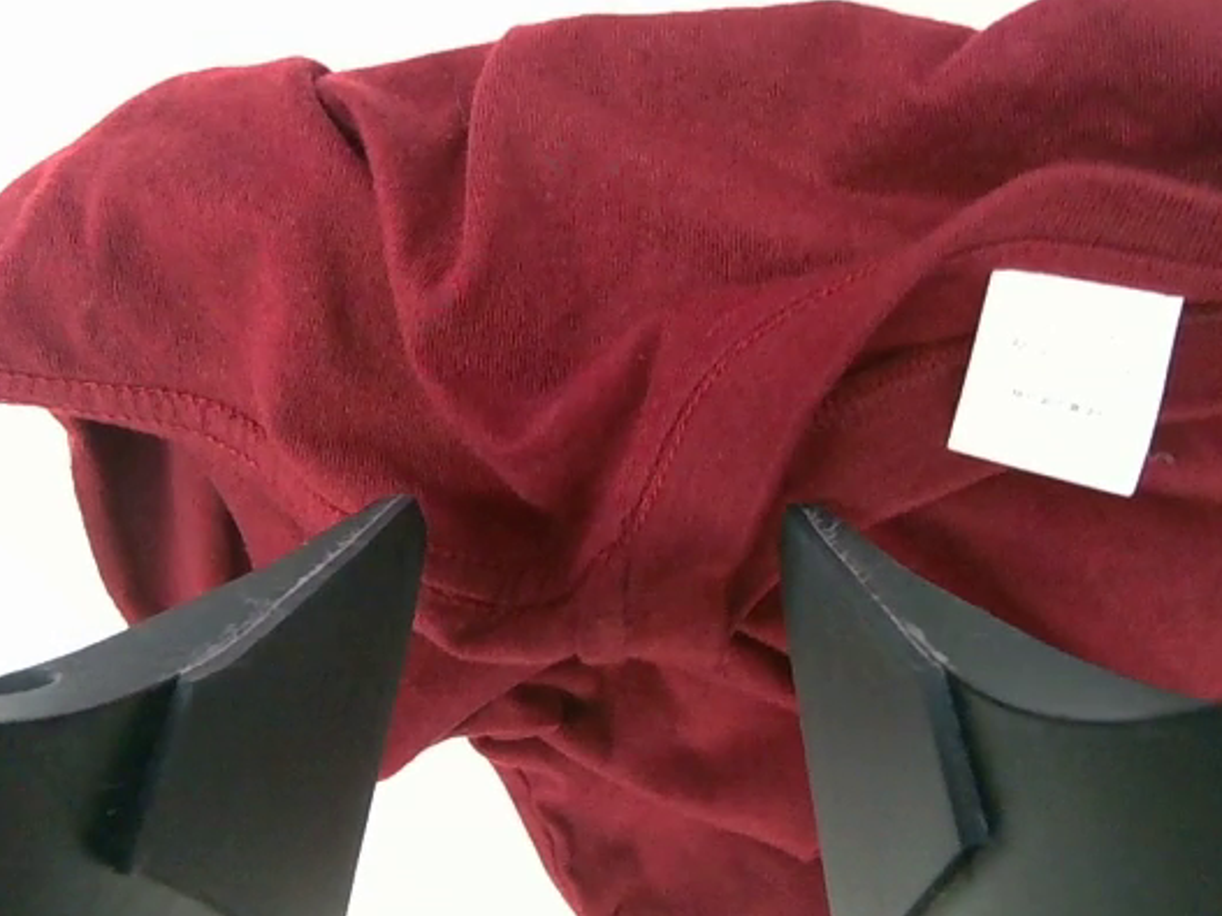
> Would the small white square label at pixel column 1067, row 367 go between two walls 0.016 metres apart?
nope
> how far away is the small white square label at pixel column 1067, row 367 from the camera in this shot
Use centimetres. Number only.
14.8
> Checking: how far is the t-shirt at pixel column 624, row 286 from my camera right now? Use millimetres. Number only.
147
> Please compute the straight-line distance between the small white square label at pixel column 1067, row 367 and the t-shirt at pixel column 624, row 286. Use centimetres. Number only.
7.4
